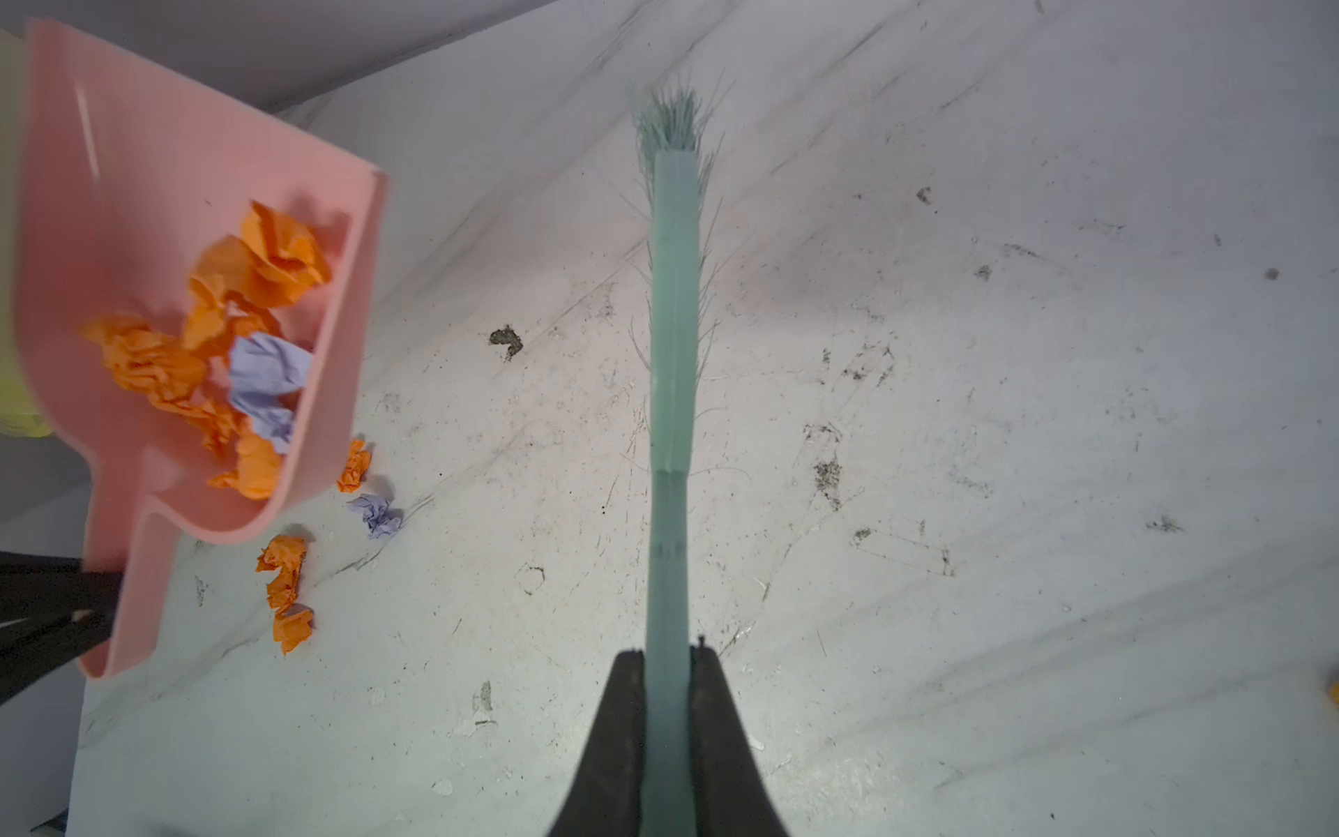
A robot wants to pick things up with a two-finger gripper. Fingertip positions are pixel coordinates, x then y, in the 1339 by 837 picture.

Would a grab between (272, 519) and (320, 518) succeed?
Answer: No

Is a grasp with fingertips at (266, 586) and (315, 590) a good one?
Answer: Yes

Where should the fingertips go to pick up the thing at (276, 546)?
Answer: [[260, 591], [312, 591]]

